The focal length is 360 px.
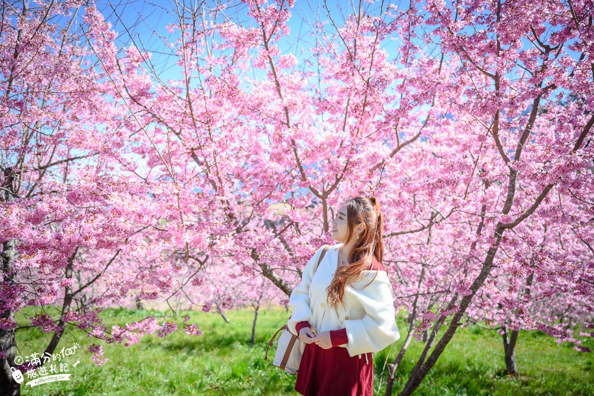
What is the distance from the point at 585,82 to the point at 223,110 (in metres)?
3.91

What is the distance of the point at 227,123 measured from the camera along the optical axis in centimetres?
478

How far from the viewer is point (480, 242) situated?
469 cm

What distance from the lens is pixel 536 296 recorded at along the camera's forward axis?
5035 millimetres

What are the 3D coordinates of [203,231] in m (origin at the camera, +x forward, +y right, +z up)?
(3.86, -1.01, -0.36)

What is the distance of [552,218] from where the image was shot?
4.56 metres

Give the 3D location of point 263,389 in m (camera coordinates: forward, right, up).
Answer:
(5.28, -0.50, -2.84)

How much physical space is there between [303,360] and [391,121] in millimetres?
3112

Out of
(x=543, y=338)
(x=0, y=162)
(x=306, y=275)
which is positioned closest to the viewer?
(x=306, y=275)

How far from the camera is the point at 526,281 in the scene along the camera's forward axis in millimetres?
6816

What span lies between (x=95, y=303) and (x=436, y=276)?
4.88 metres

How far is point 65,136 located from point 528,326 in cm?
655

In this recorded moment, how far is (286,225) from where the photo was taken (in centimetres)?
450

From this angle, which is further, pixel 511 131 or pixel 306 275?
pixel 511 131

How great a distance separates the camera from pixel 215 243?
3957mm

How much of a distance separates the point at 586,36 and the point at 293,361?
3.61m

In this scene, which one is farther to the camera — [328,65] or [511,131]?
[511,131]

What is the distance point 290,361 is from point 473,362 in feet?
20.9

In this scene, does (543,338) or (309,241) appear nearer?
(309,241)

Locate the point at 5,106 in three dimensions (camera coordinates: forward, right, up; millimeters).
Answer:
(4023, -3292, 1033)

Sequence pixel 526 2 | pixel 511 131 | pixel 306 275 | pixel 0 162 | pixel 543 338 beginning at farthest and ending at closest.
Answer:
1. pixel 543 338
2. pixel 511 131
3. pixel 0 162
4. pixel 526 2
5. pixel 306 275

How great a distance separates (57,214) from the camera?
4125 mm

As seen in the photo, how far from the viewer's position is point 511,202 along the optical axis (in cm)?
392
